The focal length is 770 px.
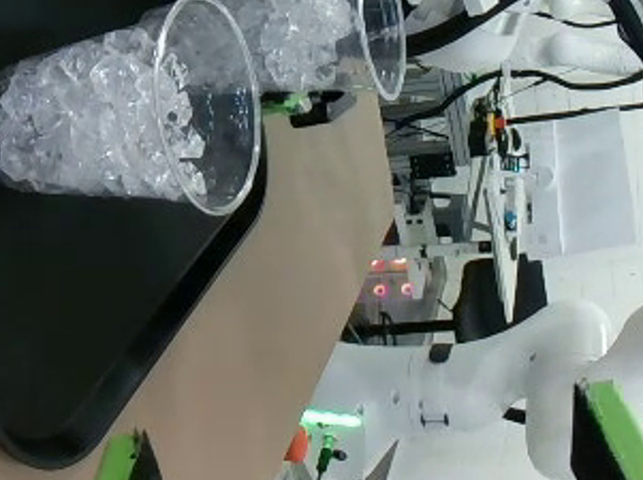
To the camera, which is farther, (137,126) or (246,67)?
(246,67)

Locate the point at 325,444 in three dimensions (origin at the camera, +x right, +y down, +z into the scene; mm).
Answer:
(4, 258, 944)

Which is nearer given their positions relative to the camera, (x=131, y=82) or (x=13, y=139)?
(x=131, y=82)

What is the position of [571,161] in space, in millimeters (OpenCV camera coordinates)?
(885, -277, 2621)

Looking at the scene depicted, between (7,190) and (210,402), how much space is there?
241mm

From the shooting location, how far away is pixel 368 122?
3.041ft

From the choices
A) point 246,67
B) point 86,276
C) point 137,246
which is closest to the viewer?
point 246,67

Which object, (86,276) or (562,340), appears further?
(562,340)

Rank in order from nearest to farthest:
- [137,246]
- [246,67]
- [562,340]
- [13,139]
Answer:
[13,139], [246,67], [137,246], [562,340]

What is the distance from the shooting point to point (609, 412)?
121 millimetres

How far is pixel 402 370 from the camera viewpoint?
92.5 centimetres

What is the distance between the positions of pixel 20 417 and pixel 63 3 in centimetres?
21.2

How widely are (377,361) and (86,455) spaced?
23.78 inches

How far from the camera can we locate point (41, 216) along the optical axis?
369 millimetres

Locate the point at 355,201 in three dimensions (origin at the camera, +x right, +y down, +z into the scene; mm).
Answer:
(38, -43, 863)

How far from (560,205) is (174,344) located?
7.360 feet

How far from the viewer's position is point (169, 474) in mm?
471

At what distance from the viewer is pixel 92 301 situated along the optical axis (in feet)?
1.338

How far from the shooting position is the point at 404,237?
2868 mm

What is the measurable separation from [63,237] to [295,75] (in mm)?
156

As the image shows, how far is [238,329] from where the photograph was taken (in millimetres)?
573

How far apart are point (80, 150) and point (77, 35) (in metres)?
0.121

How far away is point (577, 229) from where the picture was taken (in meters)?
2.456
